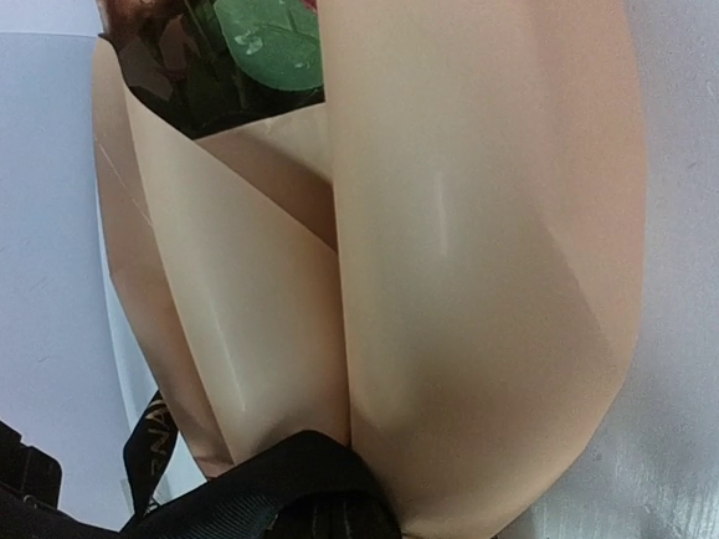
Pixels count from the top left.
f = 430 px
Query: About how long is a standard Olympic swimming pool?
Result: 50 metres
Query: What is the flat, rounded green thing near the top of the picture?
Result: A leaf
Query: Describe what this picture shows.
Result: A close view of what looks like a bouquet wrapped in smooth peach-beige paper and tied with a black ribbon, with some foliage showing at the top, lying on a pale grey surface.
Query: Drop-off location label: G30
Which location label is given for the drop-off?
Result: The drop-off location label is G30.
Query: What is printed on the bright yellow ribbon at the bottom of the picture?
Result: The ribbon at the bottom is black, not bright yellow, and the part of its gold lettering that shows seems to include "NA".
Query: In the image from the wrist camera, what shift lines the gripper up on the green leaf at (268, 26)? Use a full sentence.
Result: The sideways and vertical offset from the gripper's axis to the green leaf at (268, 26) is 0.7 inches to the left and 3.8 inches up.
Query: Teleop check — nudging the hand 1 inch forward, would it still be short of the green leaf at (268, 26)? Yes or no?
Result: Yes
